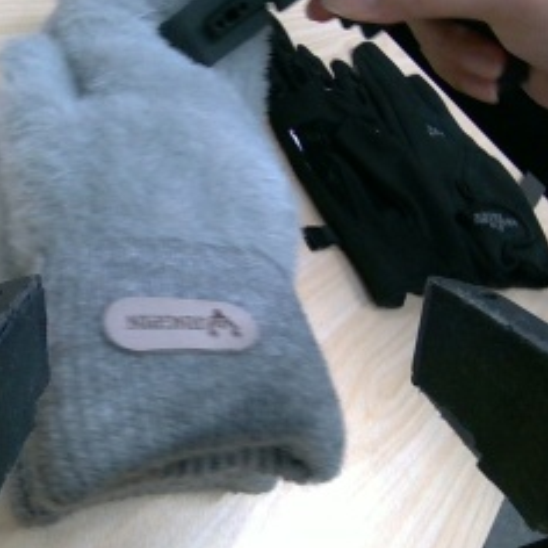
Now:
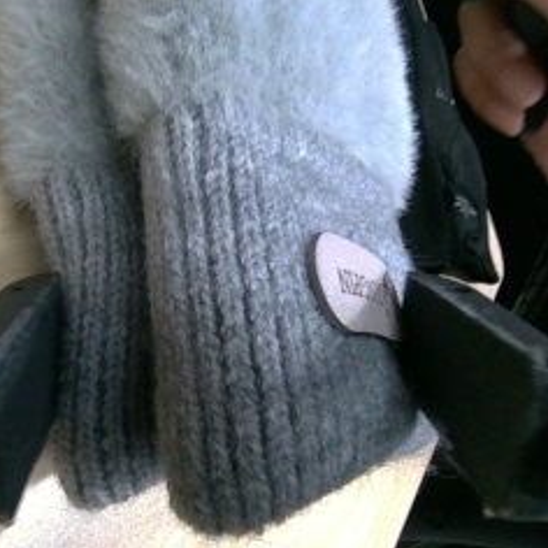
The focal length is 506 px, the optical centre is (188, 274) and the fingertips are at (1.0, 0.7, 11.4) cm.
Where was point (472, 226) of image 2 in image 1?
[513, 235]
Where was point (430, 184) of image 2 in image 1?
[436, 212]
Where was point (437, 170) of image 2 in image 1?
[442, 198]
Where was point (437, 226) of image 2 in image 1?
[447, 246]
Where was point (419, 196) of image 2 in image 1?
[423, 225]
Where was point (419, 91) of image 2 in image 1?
[407, 137]
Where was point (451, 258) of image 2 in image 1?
[479, 273]
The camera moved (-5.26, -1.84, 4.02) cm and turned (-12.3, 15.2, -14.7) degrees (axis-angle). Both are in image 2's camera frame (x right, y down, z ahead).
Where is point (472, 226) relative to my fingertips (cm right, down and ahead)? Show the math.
In image 1: (513, 235)
Lens distortion: small
Without the rotation = (513, 235) rotated by (12.3, -15.2, 14.7) degrees = (366, 195)
Parallax in x = 366 - 472 = -106 px
Pixels from centre = 366 - 188 = 178 px
Depth = (focal length * move right - pixels from centre * move ahead) / parallax = (506 * (-5.26) - 178 * 4.02) / (-106) = (-2661.56 - 715.56) / (-106) = -3377.12 / (-106) = 31.9 cm
Right of the camera ≈ 18.1 cm
Down from the camera ≈ -3.0 cm
From the fingertips = (right, down, depth) - fingertips = (18.1, -3.0, 31.9) - (1.0, 0.7, 11.4) = (17.1, -3.7, 20.5) cm
Between the fingers? no
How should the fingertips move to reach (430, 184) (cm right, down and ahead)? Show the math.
In image 1: (436, 212)
Lens distortion: small
Without the rotation = (436, 212) rotated by (12.3, -15.2, 14.7) degrees = (313, 155)
Parallax in x = 313 - 430 = -117 px
Pixels from centre = 313 - 188 = 125 px
Depth = (focal length * move right - pixels from centre * move ahead) / parallax = (506 * (-5.26) - 125 * 4.02) / (-117) = (-2661.56 - 502.5) / (-117) = -3164.06 / (-117) = 27.0 cm
Right of the camera = (x - centre x) * depth / focal length = (430 - 188) * 27.0 / 506 = 12.9 cm
Down from the camera = (y - centre y) * depth / focal length = (184 - 274) * 27.0 / 506 = -4.8 cm
From the fingertips = (right, down, depth) - fingertips = (12.9, -4.8, 27.0) - (1.0, 0.7, 11.4) = (11.9, -5.5, 15.6) cm
Between the fingers? no
